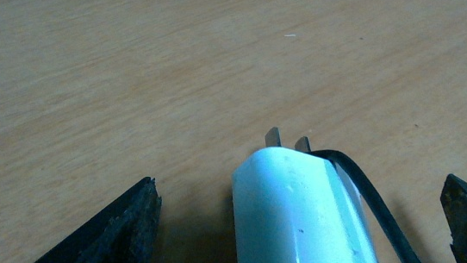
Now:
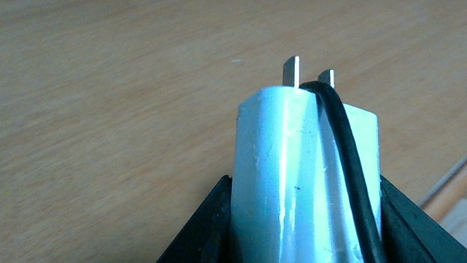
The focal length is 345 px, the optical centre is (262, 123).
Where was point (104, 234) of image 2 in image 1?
hidden
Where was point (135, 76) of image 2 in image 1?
[173, 53]
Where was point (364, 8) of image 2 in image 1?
out of view
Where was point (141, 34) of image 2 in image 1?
[180, 5]
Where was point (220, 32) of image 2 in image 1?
[270, 2]
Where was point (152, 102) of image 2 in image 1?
[192, 84]
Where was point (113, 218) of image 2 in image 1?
hidden
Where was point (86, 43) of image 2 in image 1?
[118, 15]
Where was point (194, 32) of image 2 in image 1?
[240, 2]
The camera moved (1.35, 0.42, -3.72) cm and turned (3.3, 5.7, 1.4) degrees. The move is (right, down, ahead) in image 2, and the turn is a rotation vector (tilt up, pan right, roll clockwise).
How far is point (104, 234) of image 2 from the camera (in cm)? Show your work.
Match in image 1: hidden, so can't triangulate
Depth ≈ 14.3 cm
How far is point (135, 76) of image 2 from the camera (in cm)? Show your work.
Match in image 1: (173, 53)
Lens distortion: small
Without the rotation = (173, 53) rotated by (-3.3, -5.7, -1.4) degrees = (135, 74)
Disparity in y = 74 − 76 = -2 px, too small to triangulate
Depth ≈ 21.8 cm
